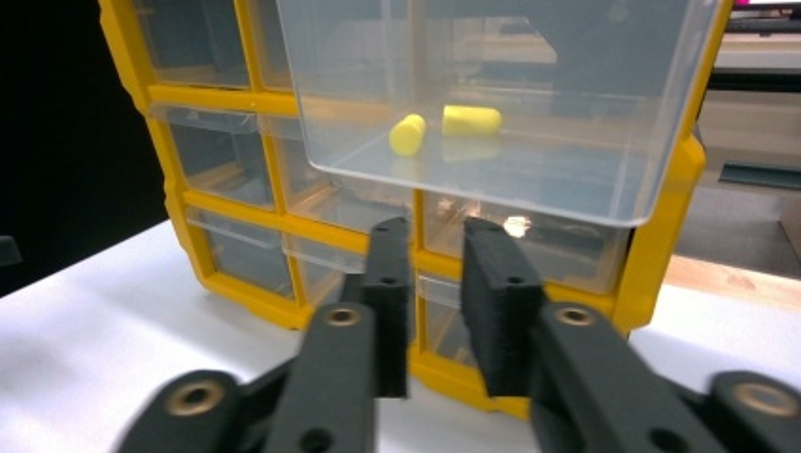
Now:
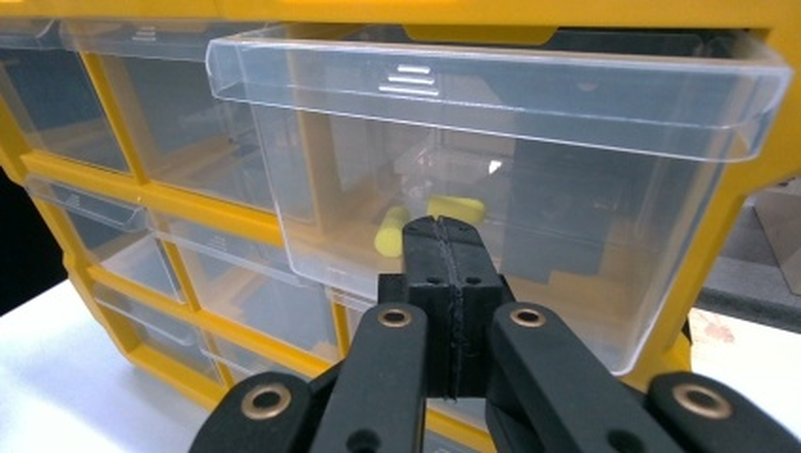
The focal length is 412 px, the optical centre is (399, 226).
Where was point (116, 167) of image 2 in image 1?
[235, 84]
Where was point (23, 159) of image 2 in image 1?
[150, 89]
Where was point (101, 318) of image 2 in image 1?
[186, 242]
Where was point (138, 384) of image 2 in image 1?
[212, 306]
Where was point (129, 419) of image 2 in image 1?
[207, 330]
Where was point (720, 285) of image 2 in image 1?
hidden
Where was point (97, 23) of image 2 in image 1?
out of view
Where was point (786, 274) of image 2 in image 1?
out of view
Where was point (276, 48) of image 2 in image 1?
out of view
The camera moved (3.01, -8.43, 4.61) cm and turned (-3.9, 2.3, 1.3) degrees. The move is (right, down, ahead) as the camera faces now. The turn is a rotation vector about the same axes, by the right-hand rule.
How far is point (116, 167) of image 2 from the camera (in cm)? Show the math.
Match in image 1: (235, 84)
Lens distortion: small
With the camera's turn undone = (235, 84) rotated by (3.9, -2.3, -1.3) degrees = (207, 53)
Disparity in y = 53 - 167 = -114 px
Pixels from centre = 53 - 226 = -173 px
Depth = (focal length · move down - pixels from centre · move ahead) / disparity = (412 · (-8.43) - (-173) · 4.61) / (-114) = (-3473.16 - (-797.53)) / (-114) = -2675.63 / (-114) = 23.5 cm
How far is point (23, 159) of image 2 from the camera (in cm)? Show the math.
Match in image 1: (150, 89)
Lens distortion: small
With the camera's turn undone = (150, 89) rotated by (3.9, -2.3, -1.3) degrees = (116, 59)
Disparity in y = 59 - 159 = -100 px
Pixels from centre = 59 - 226 = -167 px
Depth = (focal length · move down - pixels from centre · move ahead) / disparity = (412 · (-8.43) - (-167) · 4.61) / (-100) = (-3473.16 - (-769.87)) / (-100) = -2703.29 / (-100) = 27.0 cm
